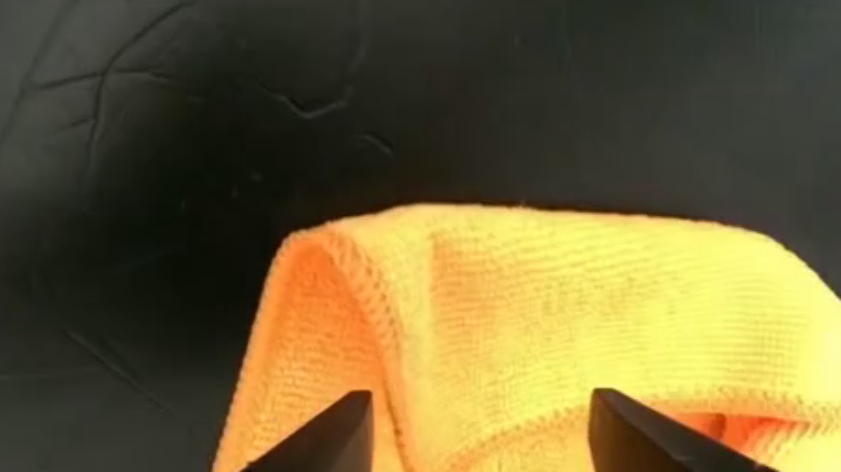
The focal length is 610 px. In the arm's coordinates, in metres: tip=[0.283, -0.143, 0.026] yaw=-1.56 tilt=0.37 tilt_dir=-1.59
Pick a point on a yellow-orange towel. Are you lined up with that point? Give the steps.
Yellow-orange towel: pixel (476, 310)
Where the gripper would land: (473, 406)
Offset right in the picture ≈ 0.001 m
Offset up in the picture ≈ 0.018 m
Picture right, in the arm's axes = (cos(yaw), sin(yaw)) = (cos(-1.56), sin(-1.56)) = (0.011, -1.000)
Picture up, in the arm's axes = (-sin(yaw), cos(yaw)) = (1.000, 0.011)
Move = offset right · picture right + offset up · picture up = 0.001 · (0.011, -1.000) + 0.018 · (1.000, 0.011) = (0.018, -0.001) m
Goal = tip + move = (0.283, -0.143) + (0.018, -0.001) = (0.301, -0.144) m
Length of the move = √(0.018² + (-0.001)²) = 0.018 m
Lined up (within 0.02 m)? 0.018 < 0.02, so yes
